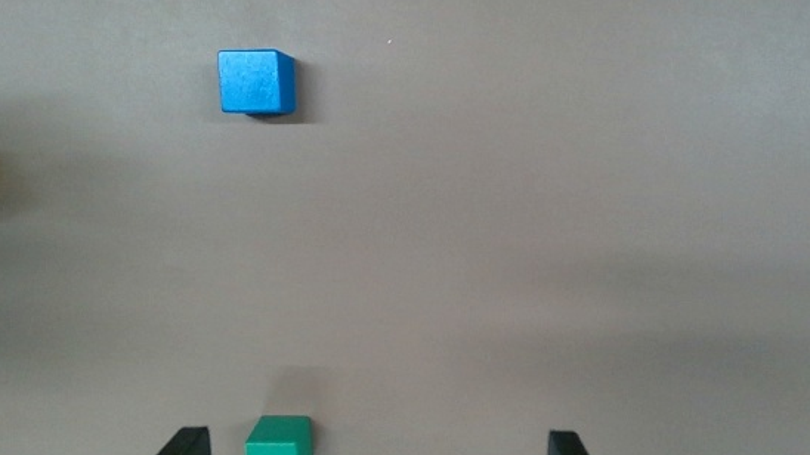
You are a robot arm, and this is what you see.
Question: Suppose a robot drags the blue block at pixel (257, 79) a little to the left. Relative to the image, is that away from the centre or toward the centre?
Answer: away from the centre

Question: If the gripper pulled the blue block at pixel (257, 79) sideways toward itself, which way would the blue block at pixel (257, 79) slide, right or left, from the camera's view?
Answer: right

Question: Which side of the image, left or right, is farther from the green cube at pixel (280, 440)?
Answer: right

